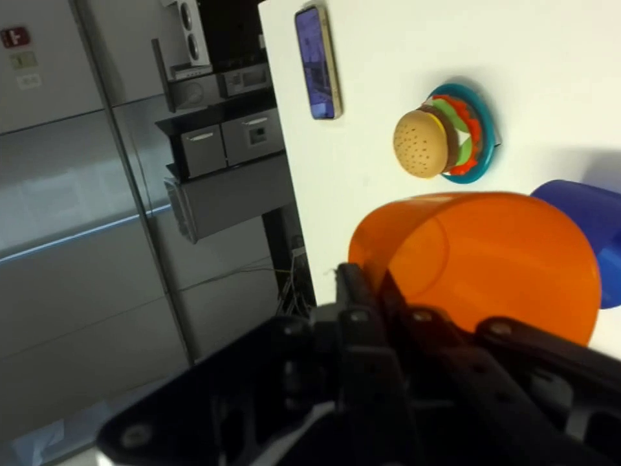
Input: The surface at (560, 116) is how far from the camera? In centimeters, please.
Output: Roughly 38.4 centimeters.
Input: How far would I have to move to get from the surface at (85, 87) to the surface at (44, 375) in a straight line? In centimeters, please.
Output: Roughly 179.3 centimeters.
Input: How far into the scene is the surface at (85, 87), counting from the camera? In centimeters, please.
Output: Roughly 254.7 centimeters.
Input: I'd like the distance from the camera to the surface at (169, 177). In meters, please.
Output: Roughly 2.951 meters.
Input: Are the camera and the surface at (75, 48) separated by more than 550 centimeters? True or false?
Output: False.
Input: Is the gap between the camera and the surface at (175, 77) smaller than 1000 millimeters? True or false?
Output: False.
